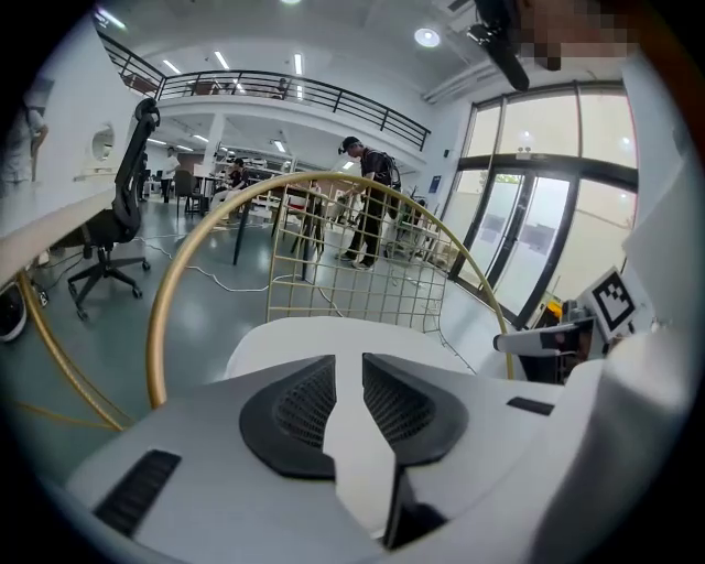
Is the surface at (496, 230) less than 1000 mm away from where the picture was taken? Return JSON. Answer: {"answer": false}
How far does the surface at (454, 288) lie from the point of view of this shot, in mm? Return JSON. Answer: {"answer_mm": 2722}
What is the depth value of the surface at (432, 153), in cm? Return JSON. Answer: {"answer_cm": 340.2}
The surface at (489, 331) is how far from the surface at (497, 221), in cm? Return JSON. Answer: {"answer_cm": 197.1}
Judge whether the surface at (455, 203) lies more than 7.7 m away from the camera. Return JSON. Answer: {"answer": false}
